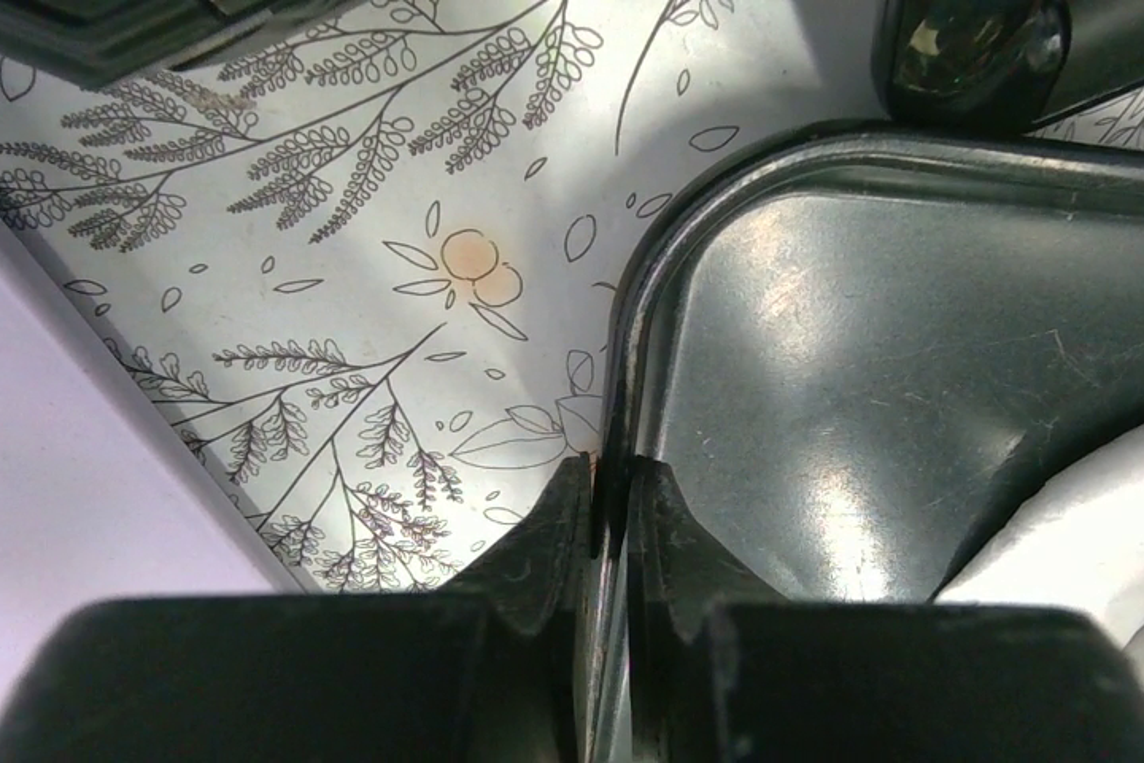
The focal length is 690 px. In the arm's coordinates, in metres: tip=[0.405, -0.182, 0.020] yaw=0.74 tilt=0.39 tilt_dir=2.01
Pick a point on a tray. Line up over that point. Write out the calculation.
Tray: at (922, 305)
Spot straight below the gripper: (615, 454)
Offset right in the picture ≈ 0.065 m
Offset up in the picture ≈ 0.034 m
Picture right, in the arm's axes = (cos(yaw), sin(yaw)) = (cos(0.74), sin(0.74)) = (0.738, 0.674)
Picture up, in the arm's axes = (-sin(yaw), cos(yaw)) = (-0.674, 0.738)
Move = offset right × picture right + offset up × picture up = 0.065 × (0.738, 0.674) + 0.034 × (-0.674, 0.738) = (0.025, 0.069) m
Target = tip + move = (0.405, -0.182) + (0.025, 0.069) = (0.430, -0.113) m
Length of the move = √(0.025² + 0.069²) = 0.073 m
Lined up to begin with (within 0.02 m)? 0.073 ≥ 0.02, so no
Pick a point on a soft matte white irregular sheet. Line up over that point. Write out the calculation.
Soft matte white irregular sheet: at (94, 520)
Spot straight below the gripper: (615, 454)
Offset right in the picture ≈ -0.116 m
Offset up in the picture ≈ -0.010 m
Picture right, in the arm's axes = (cos(yaw), sin(yaw)) = (cos(0.74), sin(0.74)) = (0.738, 0.674)
Picture up, in the arm's axes = (-sin(yaw), cos(yaw)) = (-0.674, 0.738)
Move = offset right × picture right + offset up × picture up = -0.116 × (0.738, 0.674) + (-0.010) × (-0.674, 0.738) = (-0.079, -0.086) m
Target = tip + move = (0.405, -0.182) + (-0.079, -0.086) = (0.326, -0.268) m
Length of the move = √((-0.079)² + (-0.086)²) = 0.117 m
Lined up to begin with (within 0.02 m)? 0.117 ≥ 0.02, so no
